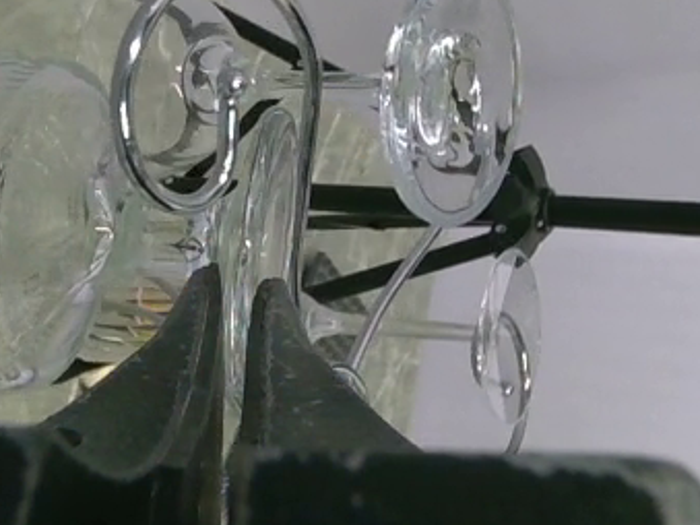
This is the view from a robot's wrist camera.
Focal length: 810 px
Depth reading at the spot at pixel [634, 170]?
Around 0.897m
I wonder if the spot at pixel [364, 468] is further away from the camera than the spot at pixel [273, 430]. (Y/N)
N
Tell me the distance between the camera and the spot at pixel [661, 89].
Around 0.715m
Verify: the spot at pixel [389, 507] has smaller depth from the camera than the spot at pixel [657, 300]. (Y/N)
Y
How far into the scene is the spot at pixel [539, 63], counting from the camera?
Around 0.703m
